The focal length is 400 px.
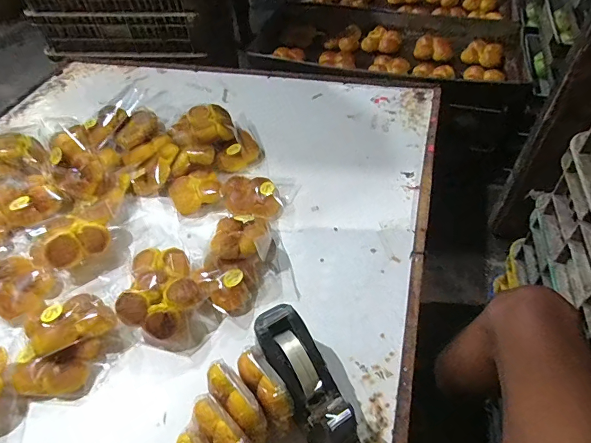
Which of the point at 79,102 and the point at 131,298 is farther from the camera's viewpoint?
the point at 79,102

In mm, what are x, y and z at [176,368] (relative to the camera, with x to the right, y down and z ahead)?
(-195, 240, 651)

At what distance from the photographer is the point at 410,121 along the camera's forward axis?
101.7 centimetres

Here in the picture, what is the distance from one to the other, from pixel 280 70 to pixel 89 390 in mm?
961

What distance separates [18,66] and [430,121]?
2.01 m

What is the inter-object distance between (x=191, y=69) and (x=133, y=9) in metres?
0.26

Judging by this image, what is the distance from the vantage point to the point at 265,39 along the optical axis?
54.51 inches

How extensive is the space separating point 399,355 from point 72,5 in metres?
1.39

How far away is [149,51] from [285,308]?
1.15m

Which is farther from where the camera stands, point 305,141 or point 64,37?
point 64,37

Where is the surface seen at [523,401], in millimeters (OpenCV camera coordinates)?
(259, 205, 444)

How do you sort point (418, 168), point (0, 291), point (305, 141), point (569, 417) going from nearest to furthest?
point (569, 417), point (0, 291), point (418, 168), point (305, 141)

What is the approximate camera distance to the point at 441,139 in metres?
1.27

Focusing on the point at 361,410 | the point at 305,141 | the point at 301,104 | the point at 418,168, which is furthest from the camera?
the point at 301,104

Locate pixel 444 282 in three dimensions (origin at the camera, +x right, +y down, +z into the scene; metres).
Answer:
(0.396, 0.163, 1.047)

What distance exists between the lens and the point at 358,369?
638 mm

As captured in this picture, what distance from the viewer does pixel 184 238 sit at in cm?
82.1

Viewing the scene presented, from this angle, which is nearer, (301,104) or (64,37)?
(301,104)

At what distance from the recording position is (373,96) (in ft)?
3.59

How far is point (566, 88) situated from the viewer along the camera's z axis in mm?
772

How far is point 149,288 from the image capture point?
2.171 ft

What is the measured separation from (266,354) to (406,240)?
37.3cm

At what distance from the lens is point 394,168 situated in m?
0.93
